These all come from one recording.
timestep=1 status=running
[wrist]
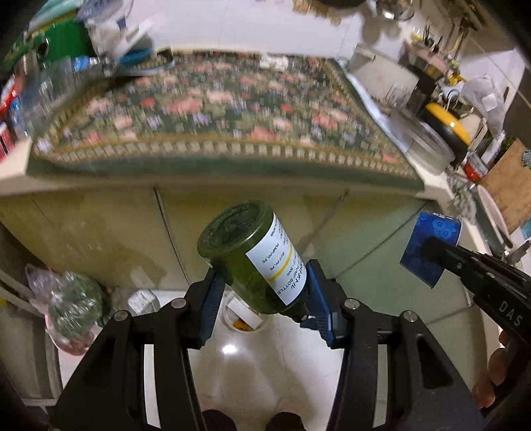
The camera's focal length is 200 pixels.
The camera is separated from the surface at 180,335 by 2.3 in.
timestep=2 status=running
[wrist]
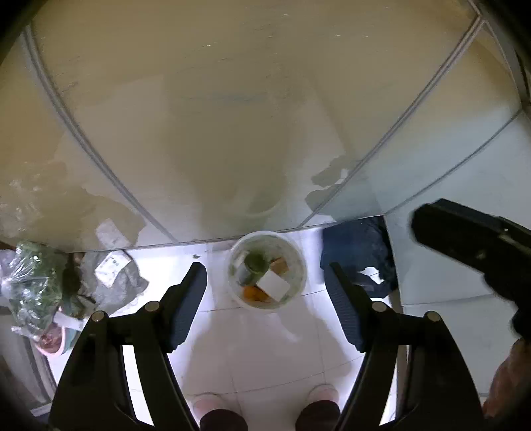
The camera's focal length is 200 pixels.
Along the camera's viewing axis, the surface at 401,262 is 22.2 in out.
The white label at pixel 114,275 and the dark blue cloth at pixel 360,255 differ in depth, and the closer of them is the white label.
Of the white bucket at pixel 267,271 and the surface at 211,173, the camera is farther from the white bucket at pixel 267,271.
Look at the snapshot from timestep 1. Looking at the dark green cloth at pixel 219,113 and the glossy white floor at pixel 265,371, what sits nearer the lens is the dark green cloth.
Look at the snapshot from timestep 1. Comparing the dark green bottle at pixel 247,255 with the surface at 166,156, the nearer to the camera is the dark green bottle at pixel 247,255.
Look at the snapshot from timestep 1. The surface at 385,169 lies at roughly 12.0 in from the camera.
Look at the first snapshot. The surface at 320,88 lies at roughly 20.0 in from the camera.
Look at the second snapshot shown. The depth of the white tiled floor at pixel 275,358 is 18.5 in.
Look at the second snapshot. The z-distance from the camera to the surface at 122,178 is 7.9 in.
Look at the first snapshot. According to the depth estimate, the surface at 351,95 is 19.4 in from the camera.
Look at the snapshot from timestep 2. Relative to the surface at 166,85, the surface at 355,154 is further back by 5.6 in.
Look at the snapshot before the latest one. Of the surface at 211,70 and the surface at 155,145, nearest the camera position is the surface at 155,145.
